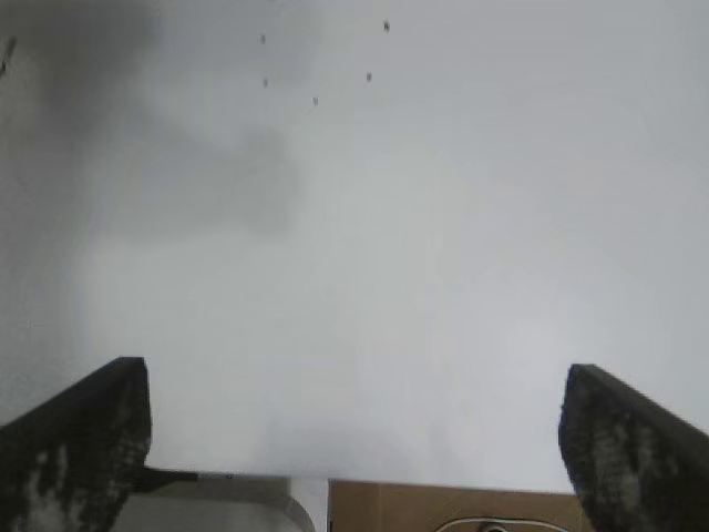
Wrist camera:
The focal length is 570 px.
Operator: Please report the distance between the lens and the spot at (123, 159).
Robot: 35.9 centimetres
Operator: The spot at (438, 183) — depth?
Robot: 35.7 centimetres
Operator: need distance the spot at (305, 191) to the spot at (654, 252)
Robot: 22.0 centimetres
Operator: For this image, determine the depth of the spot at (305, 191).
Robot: 35.8 centimetres
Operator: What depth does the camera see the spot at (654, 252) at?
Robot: 35.5 centimetres
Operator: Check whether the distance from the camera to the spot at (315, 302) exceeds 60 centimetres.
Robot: No
